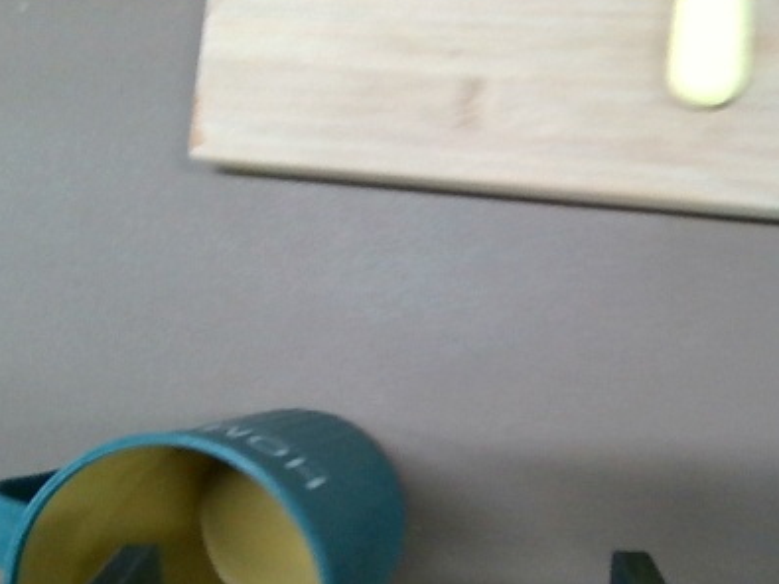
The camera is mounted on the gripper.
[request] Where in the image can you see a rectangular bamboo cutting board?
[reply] 499,32
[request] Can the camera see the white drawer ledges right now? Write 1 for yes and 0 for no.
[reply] 0
